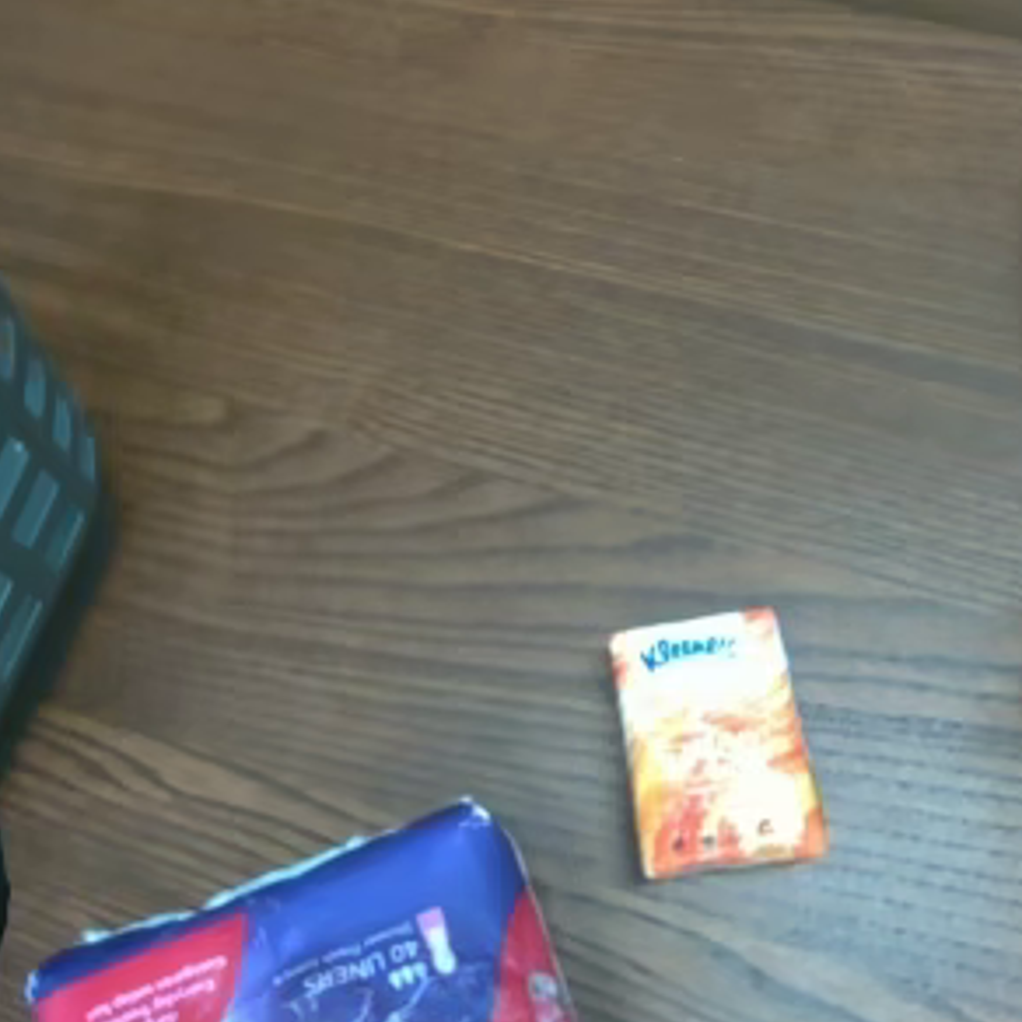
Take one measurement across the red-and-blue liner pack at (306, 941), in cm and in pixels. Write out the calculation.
True size ≈ 12.5 cm
Opposite edges: (89, 941), (547, 941)
Size in the image = 547 − 89 = 458 px
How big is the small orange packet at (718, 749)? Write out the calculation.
True size ≈ 7.2 cm
Opposite edges: (699, 621), (737, 866)
Size in the image = √((737 − 699)² + (866 − 621)²) = 248 px
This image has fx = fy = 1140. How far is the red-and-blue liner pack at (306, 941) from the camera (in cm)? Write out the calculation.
Depth = focal length × true size / size in the image = 1140 × 12.5 / 458 = 31.1 cm
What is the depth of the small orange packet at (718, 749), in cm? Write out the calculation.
Depth = focal length × true size / size in the image = 1140 × 7.2 / 248 = 33.1 cm
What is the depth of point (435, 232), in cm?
45.7
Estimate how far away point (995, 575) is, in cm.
38.5
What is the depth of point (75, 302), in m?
0.45
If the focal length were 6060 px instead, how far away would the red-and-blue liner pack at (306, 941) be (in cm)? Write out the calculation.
Depth = focal length × true size / size in the image = 6060 × 12.5 / 458 = 165.4 cm
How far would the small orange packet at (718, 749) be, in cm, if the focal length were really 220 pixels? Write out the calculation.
Depth = focal length × true size / size in the image = 220 × 7.2 / 248 = 6.4 cm
